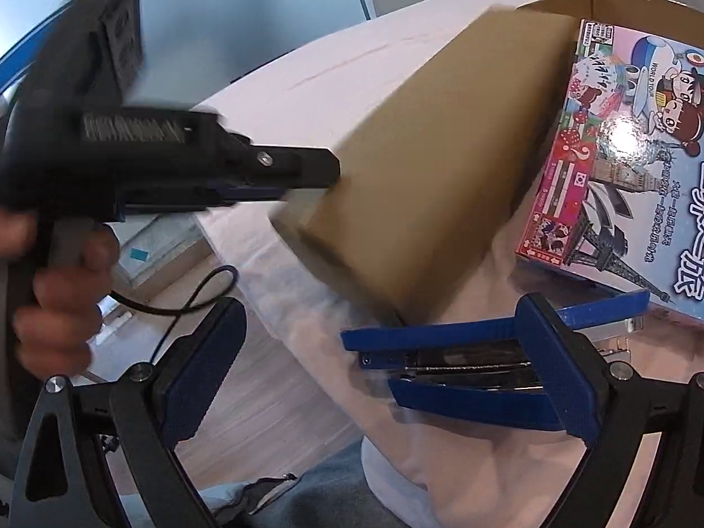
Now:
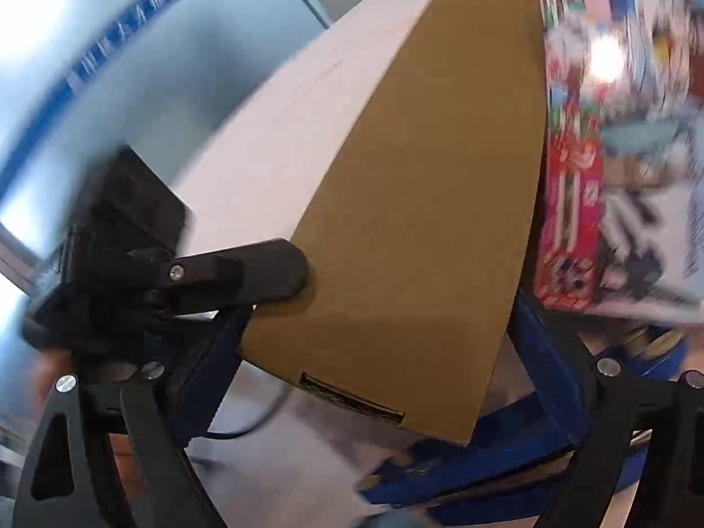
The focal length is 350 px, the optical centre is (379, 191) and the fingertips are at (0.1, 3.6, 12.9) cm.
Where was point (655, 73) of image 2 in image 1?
[652, 109]
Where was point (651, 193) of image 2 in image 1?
[628, 192]
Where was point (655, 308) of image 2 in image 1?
[617, 279]
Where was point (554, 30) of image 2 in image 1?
[583, 60]
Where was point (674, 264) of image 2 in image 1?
[637, 249]
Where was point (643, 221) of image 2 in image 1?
[617, 211]
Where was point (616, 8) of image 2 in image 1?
[636, 58]
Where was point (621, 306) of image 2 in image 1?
[590, 270]
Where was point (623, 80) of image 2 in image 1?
[625, 108]
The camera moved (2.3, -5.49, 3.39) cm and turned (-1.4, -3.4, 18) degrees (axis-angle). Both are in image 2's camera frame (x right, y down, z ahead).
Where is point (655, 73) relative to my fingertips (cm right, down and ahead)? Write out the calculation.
Match in image 1: (652, 109)
Lens distortion: too large to triangulate
Estimated depth ≈ 13.9 cm
Right of the camera ≈ 15.2 cm
Down from the camera ≈ -6.5 cm
Offset = (right, down, depth) - fingertips = (15.2, -6.5, 13.9) - (0.1, 3.6, 12.9) = (15.1, -10.1, 1.0) cm
Between the fingers? no
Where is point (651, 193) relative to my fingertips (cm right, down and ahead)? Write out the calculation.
Match in image 1: (628, 192)
Lens distortion: too large to triangulate
Estimated depth ≈ 13.3 cm
Right of the camera ≈ 13.3 cm
Down from the camera ≈ 0.1 cm
Offset = (right, down, depth) - fingertips = (13.3, 0.1, 13.3) - (0.1, 3.6, 12.9) = (13.2, -3.5, 0.4) cm
Between the fingers? no
